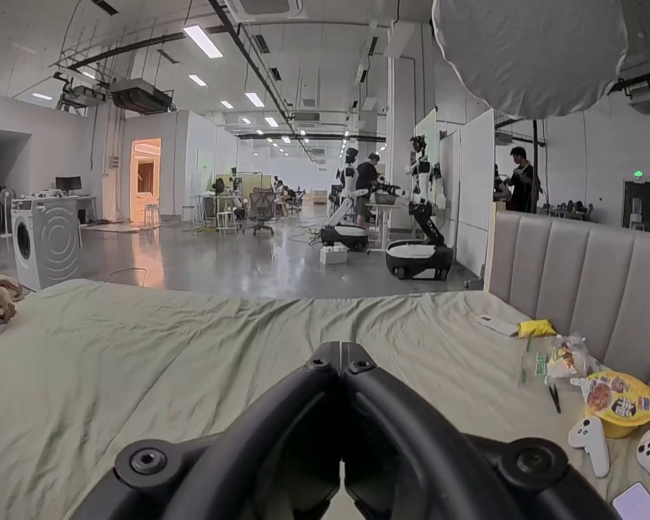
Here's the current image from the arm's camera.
Prompt: Checking: how far is the point at (103,224) from my camera right now (meters)? Answer in JSON.
Response: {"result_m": 5.67}

Prompt: What's the distance from my viewpoint to the point at (341,74) (meters)? Answer in JSON.
Response: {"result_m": 6.30}

Prompt: Checking: how far is the point at (404,22) from the point at (206,165) (meters)? Answer in JSON.
Response: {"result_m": 6.10}

Prompt: How far is the point at (181,138) from where the picture was taken (meters)? Answer in JSON.
Response: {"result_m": 6.13}

Prompt: Distance of the point at (404,22) from the lens (meters)? Answer in JSON.
Response: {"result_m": 3.09}

Prompt: What's the distance from my viewpoint to the point at (345,217) (meters)? Answer in JSON.
Response: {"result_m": 4.58}

Prompt: At what distance from the camera does the point at (286,87) appear (meters)? Answer in JSON.
Response: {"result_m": 6.88}

